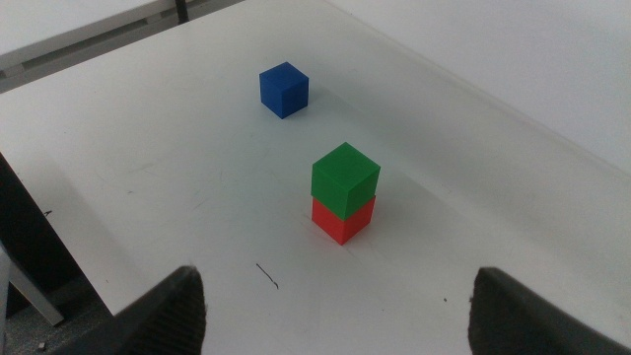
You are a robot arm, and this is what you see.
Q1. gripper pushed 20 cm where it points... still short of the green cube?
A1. Yes

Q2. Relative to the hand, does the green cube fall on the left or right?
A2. Right

